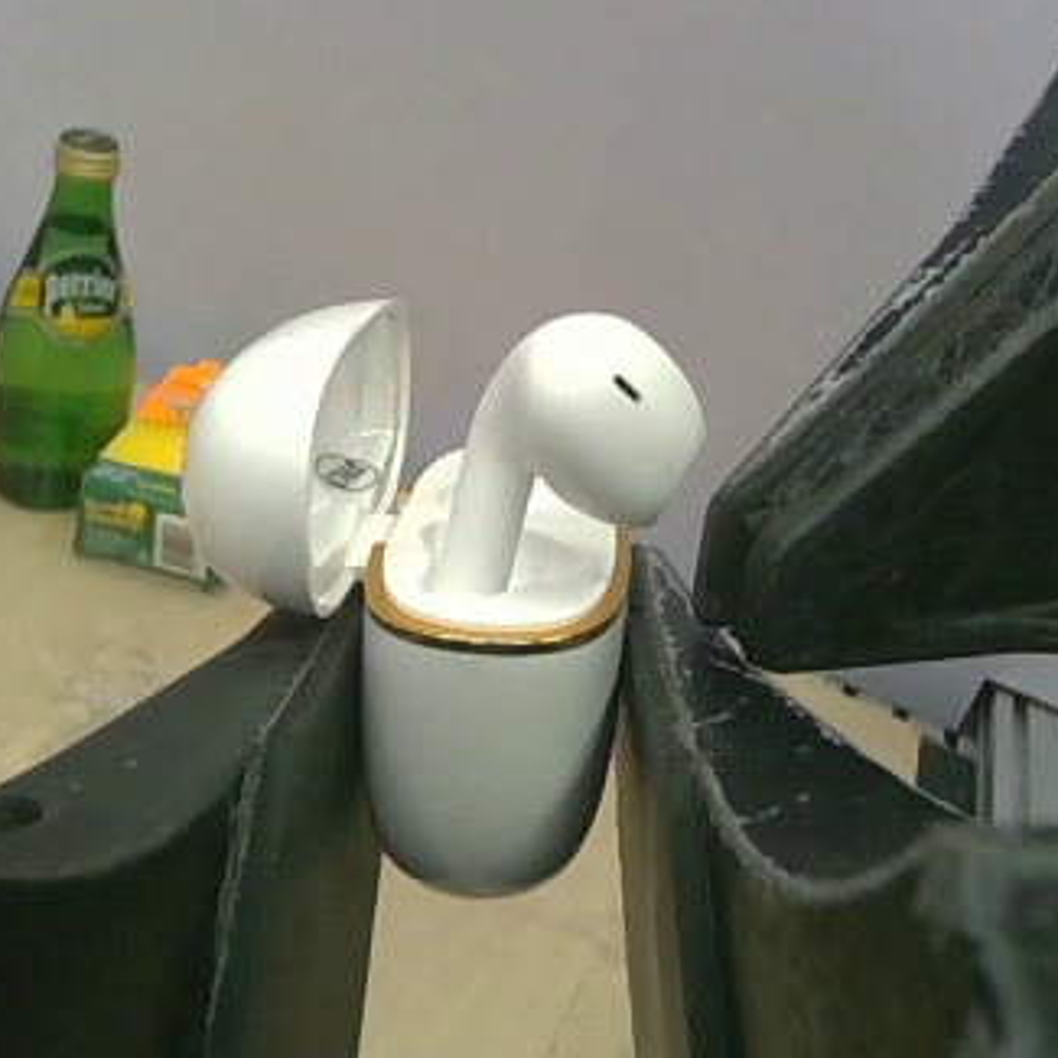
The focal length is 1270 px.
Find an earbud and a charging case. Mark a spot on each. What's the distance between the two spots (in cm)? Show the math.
Earbud: at (587, 408), depth ≈ 10.0 cm
Charging case: at (493, 691), depth ≈ 10.5 cm
Difference across the image ≈ 2.5 cm
Depth difference = 10.5 − 10.0 = 0.5 cm
Total distance = √(difference across the image² + depth difference²) = √(2.5² + 0.5²) = 2.5 cm
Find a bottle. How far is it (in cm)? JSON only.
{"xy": [56, 382], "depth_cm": 58.7}
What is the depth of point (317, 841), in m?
0.092
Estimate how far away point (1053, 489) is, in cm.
11.3
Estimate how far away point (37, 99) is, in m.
0.761
